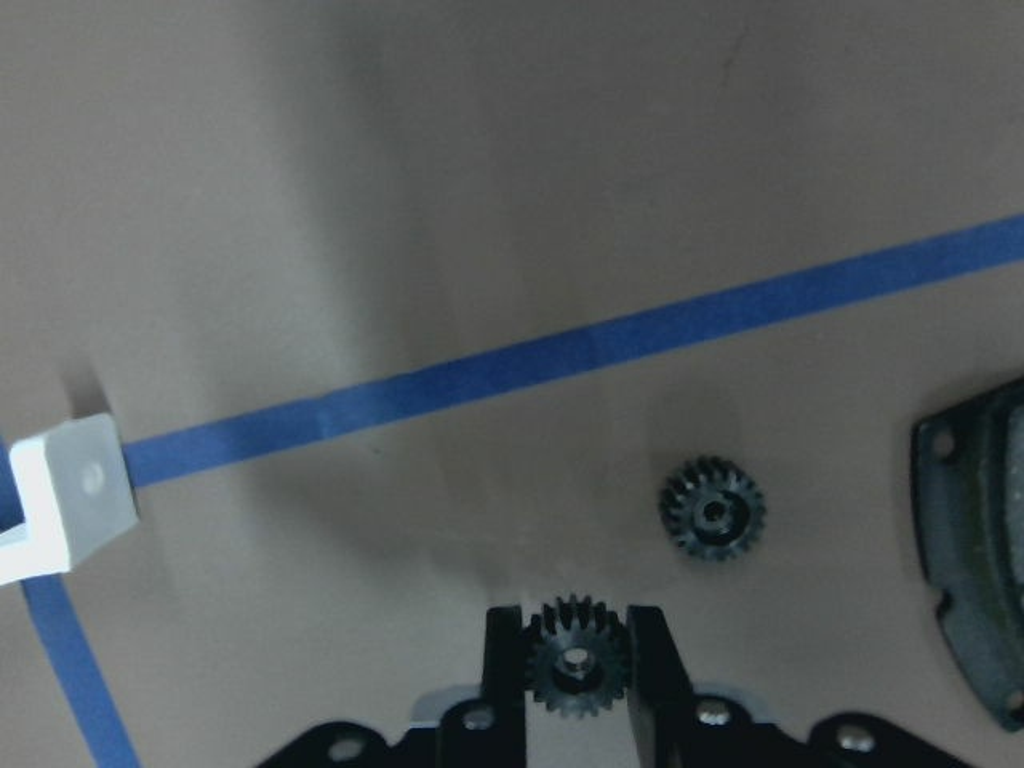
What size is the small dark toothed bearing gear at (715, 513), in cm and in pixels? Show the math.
True size ≈ 2.4 cm
Edge pixels: (674, 472), (749, 547)
Size in pixels = √((749 − 674)² + (547 − 472)²) = 106 px
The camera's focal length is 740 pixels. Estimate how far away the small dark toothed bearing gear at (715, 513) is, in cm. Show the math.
Depth = focal length × true size / size in pixels = 740 × 2.4 / 106 = 16.8 cm
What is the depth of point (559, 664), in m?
0.139
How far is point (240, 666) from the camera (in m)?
0.173
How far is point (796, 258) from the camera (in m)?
0.161
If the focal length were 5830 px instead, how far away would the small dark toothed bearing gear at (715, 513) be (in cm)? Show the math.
Depth = focal length × true size / size in pixels = 5830 × 2.4 / 106 = 132.0 cm
